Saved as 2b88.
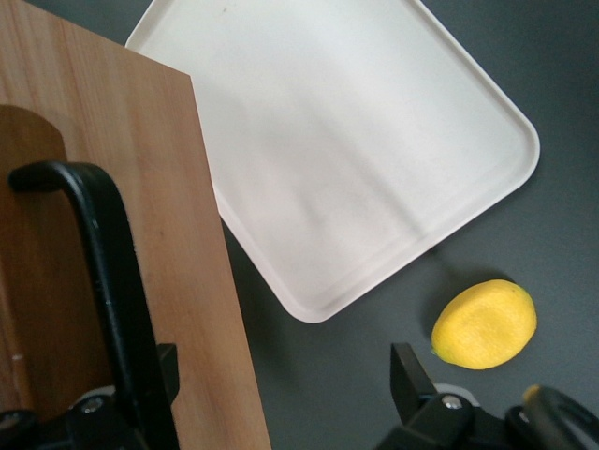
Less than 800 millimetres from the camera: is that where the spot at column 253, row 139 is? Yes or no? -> Yes.
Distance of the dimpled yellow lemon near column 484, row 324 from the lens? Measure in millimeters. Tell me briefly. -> The dimpled yellow lemon near column 484, row 324 sits about 270 millimetres away.
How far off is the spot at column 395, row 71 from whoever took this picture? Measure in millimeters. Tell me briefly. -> Looks like 308 millimetres.
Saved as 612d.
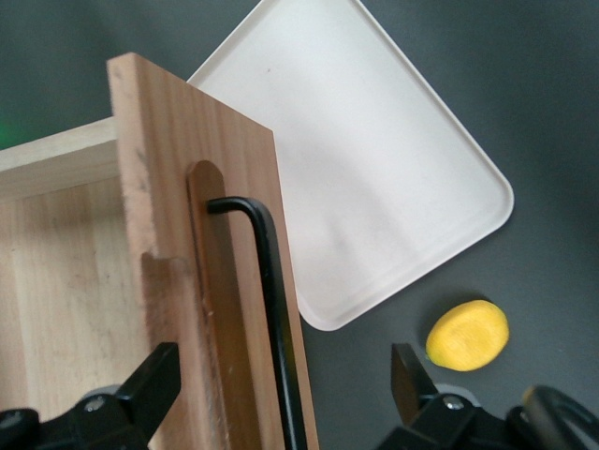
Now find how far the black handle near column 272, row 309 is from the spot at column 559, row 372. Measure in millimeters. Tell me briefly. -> It's about 340 millimetres.
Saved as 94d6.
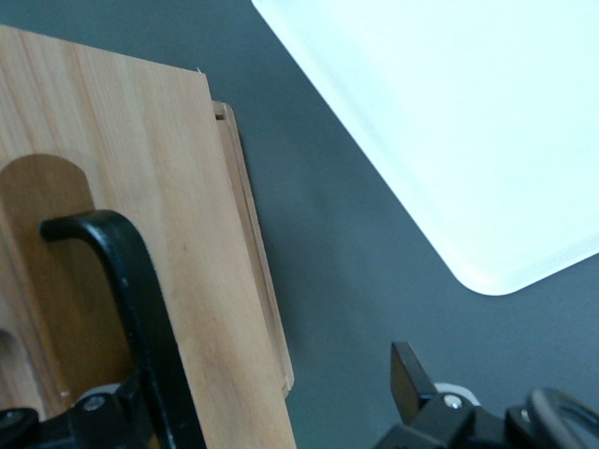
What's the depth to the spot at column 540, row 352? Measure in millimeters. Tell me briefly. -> It's about 316 millimetres away.
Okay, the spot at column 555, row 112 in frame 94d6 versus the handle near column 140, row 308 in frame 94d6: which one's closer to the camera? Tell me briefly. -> Closer: the handle near column 140, row 308 in frame 94d6
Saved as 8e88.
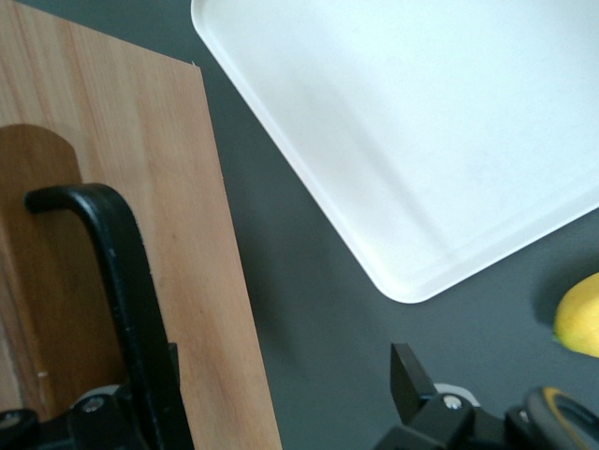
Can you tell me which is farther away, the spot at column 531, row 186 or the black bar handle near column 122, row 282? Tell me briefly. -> The spot at column 531, row 186 is further.
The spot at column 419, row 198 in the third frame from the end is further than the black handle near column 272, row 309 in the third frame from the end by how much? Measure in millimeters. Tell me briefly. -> About 226 millimetres.
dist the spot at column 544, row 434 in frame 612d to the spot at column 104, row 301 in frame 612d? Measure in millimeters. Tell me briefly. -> They're about 305 millimetres apart.
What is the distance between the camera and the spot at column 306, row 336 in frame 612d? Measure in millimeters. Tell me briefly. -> Close to 448 millimetres.
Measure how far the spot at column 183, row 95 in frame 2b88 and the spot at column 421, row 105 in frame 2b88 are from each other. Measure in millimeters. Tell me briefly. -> Approximately 196 millimetres.
